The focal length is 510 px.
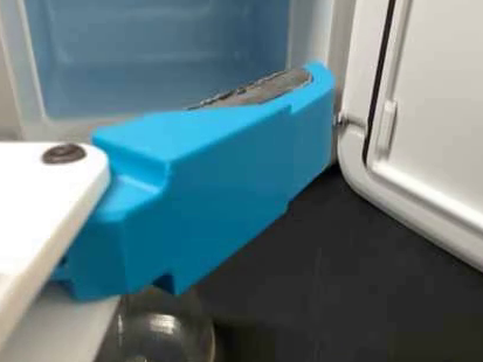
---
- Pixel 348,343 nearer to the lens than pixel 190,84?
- yes
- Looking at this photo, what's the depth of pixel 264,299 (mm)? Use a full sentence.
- In camera coordinates, pixel 264,299 has a depth of 318 millimeters.
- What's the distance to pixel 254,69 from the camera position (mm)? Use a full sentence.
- Pixel 254,69 sits 529 millimeters from the camera.
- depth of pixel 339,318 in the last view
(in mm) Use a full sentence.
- Relative to the camera, pixel 339,318 in the last view sits at a depth of 305 millimeters.
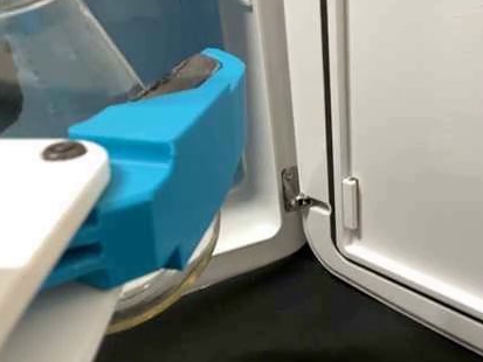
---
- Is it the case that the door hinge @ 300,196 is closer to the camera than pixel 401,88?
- no
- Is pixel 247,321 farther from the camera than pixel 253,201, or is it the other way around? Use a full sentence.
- Looking at pixel 247,321 and pixel 253,201, the one further back is pixel 253,201.
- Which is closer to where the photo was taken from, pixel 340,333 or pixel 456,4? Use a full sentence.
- From the camera's viewpoint, the closer of pixel 340,333 and pixel 456,4 is pixel 456,4.
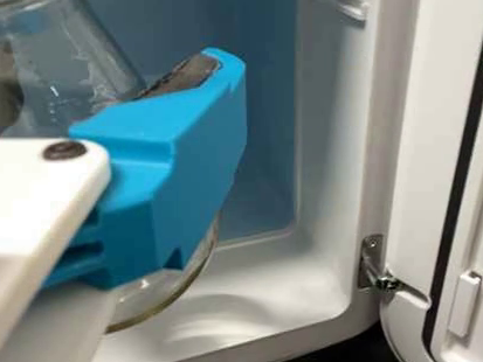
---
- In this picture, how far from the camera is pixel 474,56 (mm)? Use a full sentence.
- The camera sees pixel 474,56 at a depth of 179 millimeters.
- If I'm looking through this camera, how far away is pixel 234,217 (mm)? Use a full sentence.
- The camera depth at pixel 234,217 is 352 millimeters.
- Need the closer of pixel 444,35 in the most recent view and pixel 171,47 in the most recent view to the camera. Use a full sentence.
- Weighing pixel 444,35 in the most recent view against pixel 171,47 in the most recent view for camera distance, the nearer is pixel 444,35 in the most recent view.
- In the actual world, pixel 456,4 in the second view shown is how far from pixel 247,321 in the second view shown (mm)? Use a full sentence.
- Pixel 456,4 in the second view shown and pixel 247,321 in the second view shown sit about 225 millimeters from each other.
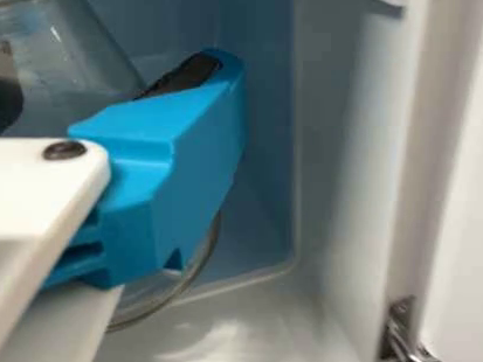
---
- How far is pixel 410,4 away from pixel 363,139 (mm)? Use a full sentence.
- The Euclidean distance from pixel 410,4 to pixel 363,139 measures 50 millimeters.
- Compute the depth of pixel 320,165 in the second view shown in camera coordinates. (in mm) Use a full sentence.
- From the lens, pixel 320,165 in the second view shown is about 315 millimeters away.
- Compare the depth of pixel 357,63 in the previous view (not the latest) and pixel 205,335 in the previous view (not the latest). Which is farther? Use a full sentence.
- As for pixel 357,63 in the previous view (not the latest) and pixel 205,335 in the previous view (not the latest), the farther away is pixel 205,335 in the previous view (not the latest).
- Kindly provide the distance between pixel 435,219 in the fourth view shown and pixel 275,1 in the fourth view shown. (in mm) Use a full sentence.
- Pixel 435,219 in the fourth view shown and pixel 275,1 in the fourth view shown are 108 millimeters apart.
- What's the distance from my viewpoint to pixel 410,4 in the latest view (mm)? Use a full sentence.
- The depth of pixel 410,4 in the latest view is 126 millimeters.
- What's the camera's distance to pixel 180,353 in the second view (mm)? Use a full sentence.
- The camera is separated from pixel 180,353 in the second view by 321 millimeters.
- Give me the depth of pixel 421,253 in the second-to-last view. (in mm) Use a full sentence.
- Along the camera's viewing axis, pixel 421,253 in the second-to-last view is 231 millimeters out.
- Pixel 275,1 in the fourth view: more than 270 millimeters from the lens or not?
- no
